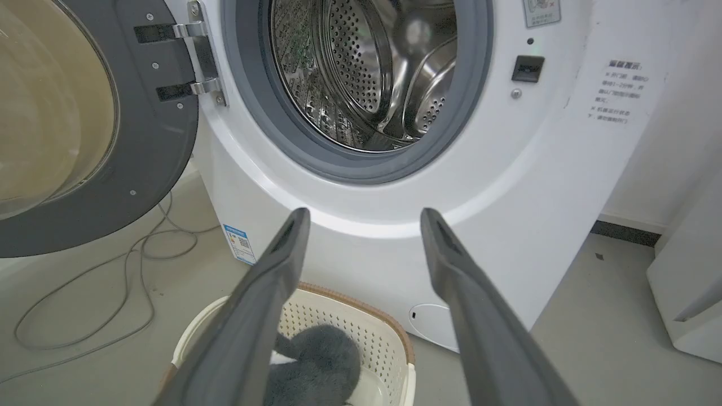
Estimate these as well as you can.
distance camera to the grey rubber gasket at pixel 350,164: 15.8 in.
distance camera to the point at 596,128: 9.0 in.
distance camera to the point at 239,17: 13.9 in.
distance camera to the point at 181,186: 40.9 in.
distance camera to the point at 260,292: 2.9 in.
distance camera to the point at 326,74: 26.9 in.
